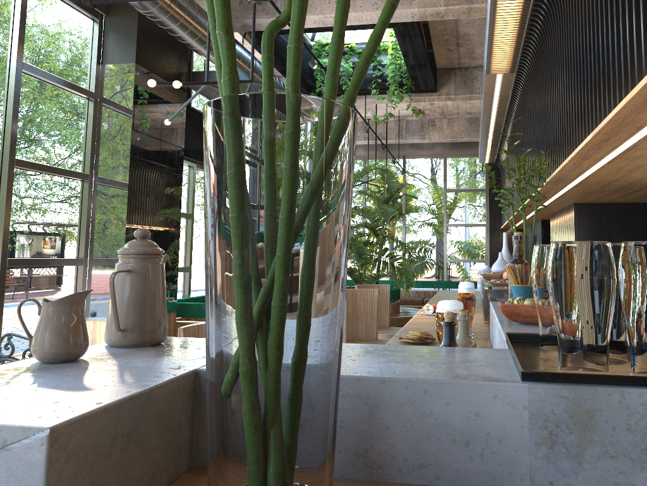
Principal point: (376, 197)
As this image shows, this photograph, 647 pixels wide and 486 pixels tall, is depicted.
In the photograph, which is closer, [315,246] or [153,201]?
[315,246]

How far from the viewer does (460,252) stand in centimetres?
1298

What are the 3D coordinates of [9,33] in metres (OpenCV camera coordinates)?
(-3.02, -1.35, 4.61)

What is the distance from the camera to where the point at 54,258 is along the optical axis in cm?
500

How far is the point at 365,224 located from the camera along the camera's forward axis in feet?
30.6

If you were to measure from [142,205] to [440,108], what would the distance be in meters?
7.26

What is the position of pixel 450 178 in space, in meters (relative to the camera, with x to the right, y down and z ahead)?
(1.74, -0.45, 13.20)

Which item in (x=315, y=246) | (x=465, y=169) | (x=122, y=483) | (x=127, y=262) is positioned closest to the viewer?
(x=315, y=246)

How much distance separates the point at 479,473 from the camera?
81cm

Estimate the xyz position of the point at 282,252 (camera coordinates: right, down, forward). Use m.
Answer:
(-0.11, 0.06, 0.64)

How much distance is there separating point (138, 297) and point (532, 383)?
76cm

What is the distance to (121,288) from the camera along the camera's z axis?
1.10 meters

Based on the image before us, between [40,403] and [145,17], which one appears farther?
[145,17]

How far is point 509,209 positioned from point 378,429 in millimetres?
9557

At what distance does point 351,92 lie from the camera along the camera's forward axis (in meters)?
0.73

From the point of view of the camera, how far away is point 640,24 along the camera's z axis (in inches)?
90.4

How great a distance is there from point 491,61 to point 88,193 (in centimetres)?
439

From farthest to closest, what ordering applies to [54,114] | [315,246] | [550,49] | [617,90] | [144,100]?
1. [144,100]
2. [54,114]
3. [550,49]
4. [617,90]
5. [315,246]

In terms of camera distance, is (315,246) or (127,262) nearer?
(315,246)

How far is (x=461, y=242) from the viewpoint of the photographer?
42.7ft

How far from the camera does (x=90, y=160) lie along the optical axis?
549 centimetres

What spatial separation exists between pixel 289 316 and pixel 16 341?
506 centimetres

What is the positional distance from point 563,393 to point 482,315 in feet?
8.17
